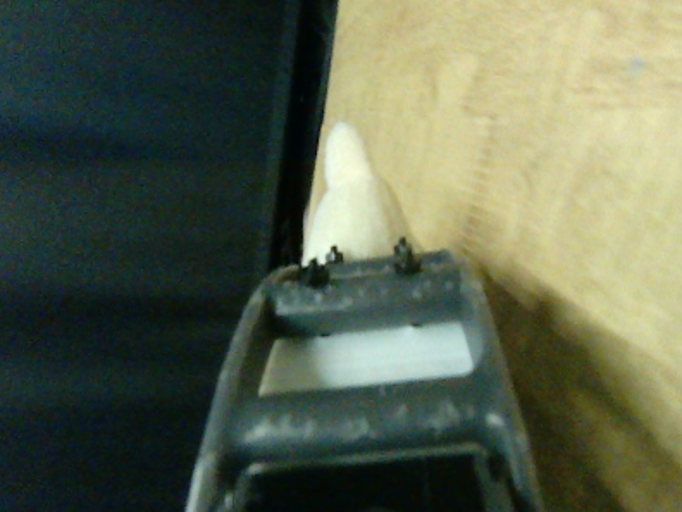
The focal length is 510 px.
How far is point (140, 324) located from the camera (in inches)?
22.94

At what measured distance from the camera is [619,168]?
3.60 inches

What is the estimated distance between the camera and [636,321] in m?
0.08

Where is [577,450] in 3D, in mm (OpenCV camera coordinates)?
(46, 37, 93)

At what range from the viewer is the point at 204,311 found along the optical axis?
1.946ft

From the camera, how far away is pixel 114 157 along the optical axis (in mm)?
551

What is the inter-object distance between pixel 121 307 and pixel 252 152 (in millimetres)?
224

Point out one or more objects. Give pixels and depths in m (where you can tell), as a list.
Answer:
- dark screens [61, 228]: 0.553 m
- held toy [353, 200]

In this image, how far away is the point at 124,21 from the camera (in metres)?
0.53

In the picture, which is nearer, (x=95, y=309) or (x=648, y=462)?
(x=648, y=462)

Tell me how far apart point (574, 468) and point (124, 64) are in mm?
571

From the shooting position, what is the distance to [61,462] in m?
0.59

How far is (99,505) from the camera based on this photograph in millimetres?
601

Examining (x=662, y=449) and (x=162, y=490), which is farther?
(x=162, y=490)

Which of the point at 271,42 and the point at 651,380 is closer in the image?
the point at 651,380

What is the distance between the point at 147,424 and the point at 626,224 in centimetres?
61.3

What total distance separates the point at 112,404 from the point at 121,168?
264 millimetres

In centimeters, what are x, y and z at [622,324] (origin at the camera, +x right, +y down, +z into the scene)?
(5.0, 1.2, 8.6)
